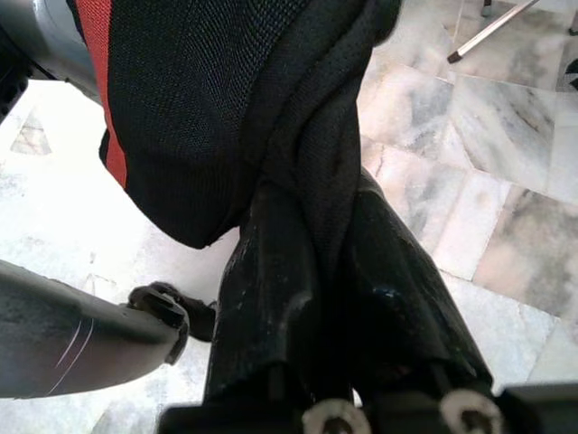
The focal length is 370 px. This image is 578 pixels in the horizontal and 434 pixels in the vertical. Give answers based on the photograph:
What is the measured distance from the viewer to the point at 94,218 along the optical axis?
0.79m

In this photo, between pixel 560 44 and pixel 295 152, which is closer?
pixel 295 152

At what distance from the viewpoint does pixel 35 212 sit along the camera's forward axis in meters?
0.79

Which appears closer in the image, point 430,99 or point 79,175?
point 79,175

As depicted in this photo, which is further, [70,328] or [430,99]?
[430,99]

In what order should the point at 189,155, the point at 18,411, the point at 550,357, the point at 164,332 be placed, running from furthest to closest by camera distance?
the point at 550,357, the point at 18,411, the point at 164,332, the point at 189,155

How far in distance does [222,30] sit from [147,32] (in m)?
0.02

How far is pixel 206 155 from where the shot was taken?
0.288ft

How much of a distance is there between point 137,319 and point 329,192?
14.32 inches

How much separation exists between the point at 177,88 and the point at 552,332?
100.9 centimetres

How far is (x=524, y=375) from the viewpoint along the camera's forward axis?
0.79 m

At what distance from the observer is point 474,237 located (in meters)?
0.87

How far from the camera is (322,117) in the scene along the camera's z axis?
61 millimetres

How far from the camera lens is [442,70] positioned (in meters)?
1.02

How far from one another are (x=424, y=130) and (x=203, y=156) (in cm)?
96.3

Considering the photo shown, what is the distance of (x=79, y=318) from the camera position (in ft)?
0.90

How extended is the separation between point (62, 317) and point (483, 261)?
0.86 meters

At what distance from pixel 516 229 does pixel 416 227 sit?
9.91 inches

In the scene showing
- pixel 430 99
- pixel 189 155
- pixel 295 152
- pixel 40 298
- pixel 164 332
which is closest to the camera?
pixel 295 152

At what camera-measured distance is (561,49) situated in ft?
3.48

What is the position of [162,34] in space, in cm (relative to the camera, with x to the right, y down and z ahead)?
(-2.6, -3.7, 7.4)

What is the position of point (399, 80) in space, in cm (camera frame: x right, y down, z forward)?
(30.5, -36.6, 99.9)

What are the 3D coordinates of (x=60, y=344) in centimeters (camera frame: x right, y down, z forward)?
(-16.3, 9.3, 25.7)
